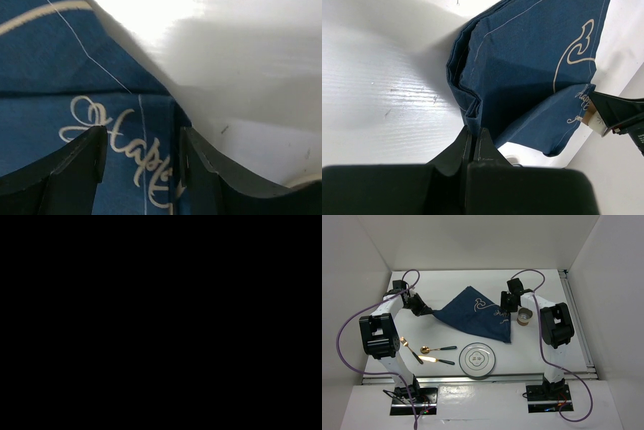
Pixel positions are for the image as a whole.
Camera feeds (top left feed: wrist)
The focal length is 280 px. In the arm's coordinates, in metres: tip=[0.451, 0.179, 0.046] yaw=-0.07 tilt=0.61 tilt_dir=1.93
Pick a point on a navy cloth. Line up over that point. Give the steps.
Navy cloth: pixel (3, 135)
Going straight down, the gripper lands at: (147, 126)
Error right in the image ≈ -0.102 m
Error up in the image ≈ -0.020 m
Image right, in the arm's axes = (cos(yaw), sin(yaw)) = (cos(-0.07), sin(-0.07)) = (0.998, -0.070)
Image up, in the arm's axes = (-sin(yaw), cos(yaw)) = (0.070, 0.998)
Move = error right · image right + error up · image up = -0.102 · (0.998, -0.070) + (-0.020) · (0.070, 0.998) = (-0.103, -0.013) m
New position = tip + move = (0.451, 0.179) + (-0.103, -0.013) = (0.348, 0.166) m
Length of the move = √((-0.103)² + (-0.013)²) = 0.104 m
Lined up before the move (within 0.02 m)? 0.104 ≥ 0.02, so no
